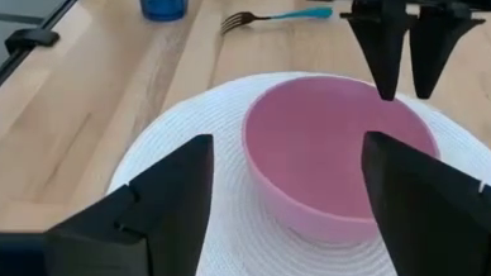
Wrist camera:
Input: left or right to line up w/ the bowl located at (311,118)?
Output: For the bowl located at (311,118), it's right.
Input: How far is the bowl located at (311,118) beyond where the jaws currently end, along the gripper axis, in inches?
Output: Close to 9.0 inches.
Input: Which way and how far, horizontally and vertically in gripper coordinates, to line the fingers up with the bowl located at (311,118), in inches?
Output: It's 1.8 inches to the right and 4.1 inches down.
